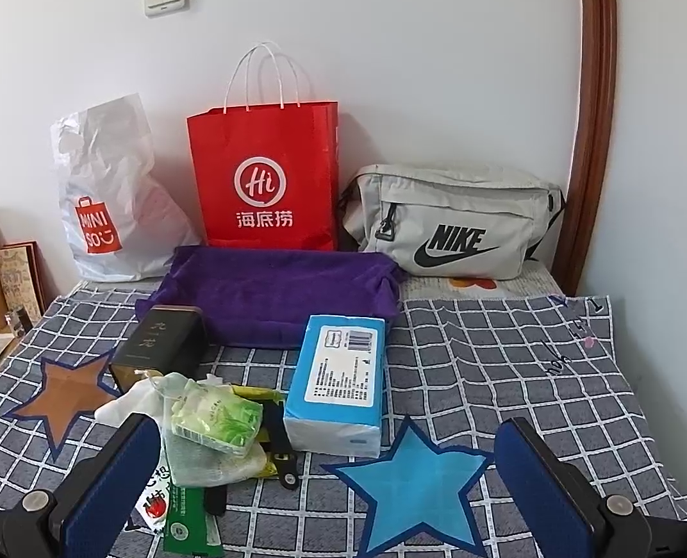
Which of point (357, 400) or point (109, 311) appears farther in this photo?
point (109, 311)

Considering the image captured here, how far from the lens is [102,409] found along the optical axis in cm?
32.9

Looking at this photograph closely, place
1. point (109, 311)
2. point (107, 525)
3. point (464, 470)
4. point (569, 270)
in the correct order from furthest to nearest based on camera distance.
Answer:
1. point (569, 270)
2. point (109, 311)
3. point (464, 470)
4. point (107, 525)

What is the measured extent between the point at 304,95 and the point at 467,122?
11.93 inches

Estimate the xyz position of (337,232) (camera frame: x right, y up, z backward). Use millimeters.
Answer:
(-10, 82, -688)

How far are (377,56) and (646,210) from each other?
53.6 cm

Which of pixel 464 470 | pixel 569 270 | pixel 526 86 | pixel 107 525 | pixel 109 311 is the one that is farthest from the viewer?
pixel 569 270

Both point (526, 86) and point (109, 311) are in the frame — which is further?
point (526, 86)

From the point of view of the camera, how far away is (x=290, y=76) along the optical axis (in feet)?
2.105

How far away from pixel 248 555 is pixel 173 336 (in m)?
0.259

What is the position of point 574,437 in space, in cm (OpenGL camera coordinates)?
(26.0, -17.1, -36.0)

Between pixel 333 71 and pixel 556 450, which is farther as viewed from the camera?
pixel 333 71

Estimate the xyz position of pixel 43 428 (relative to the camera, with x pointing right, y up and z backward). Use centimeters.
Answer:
(-36.8, -17.7, -35.5)

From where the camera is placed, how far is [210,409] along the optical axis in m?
0.338

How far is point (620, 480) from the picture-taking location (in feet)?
0.972

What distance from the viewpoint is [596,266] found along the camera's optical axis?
68.6 centimetres

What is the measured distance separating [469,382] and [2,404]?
0.617m

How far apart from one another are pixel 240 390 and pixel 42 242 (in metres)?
0.815

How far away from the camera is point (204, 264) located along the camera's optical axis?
651 millimetres

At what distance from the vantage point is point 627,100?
1.714ft

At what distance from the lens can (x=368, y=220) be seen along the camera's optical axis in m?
0.660

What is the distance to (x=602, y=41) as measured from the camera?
0.525m

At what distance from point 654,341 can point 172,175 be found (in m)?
0.936
